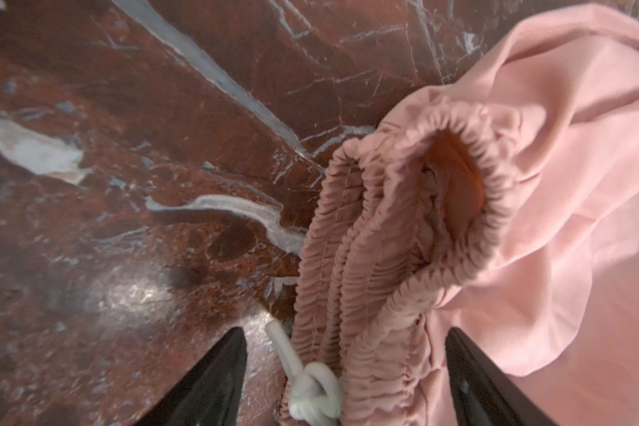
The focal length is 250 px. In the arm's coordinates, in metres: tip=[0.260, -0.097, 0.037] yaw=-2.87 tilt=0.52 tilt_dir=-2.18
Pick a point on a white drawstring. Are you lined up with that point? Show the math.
White drawstring: pixel (316, 392)
Spot straight below the gripper: (320, 302)
Error right in the picture ≈ -0.012 m
Error up in the picture ≈ -0.015 m
Picture right, in the arm's axes = (cos(yaw), sin(yaw)) = (cos(-2.87), sin(-2.87)) = (-0.963, -0.268)
Picture up, in the arm's axes = (-sin(yaw), cos(yaw)) = (0.268, -0.963)
Move = error right × picture right + error up × picture up = -0.012 × (-0.963, -0.268) + (-0.015) × (0.268, -0.963) = (0.008, 0.018) m
Target = tip + move = (0.260, -0.097) + (0.008, 0.018) = (0.268, -0.079) m
Length of the move = √(0.008² + 0.018²) = 0.01970 m
Lined up (within 0.02 m)? 0.01970 < 0.02, so yes
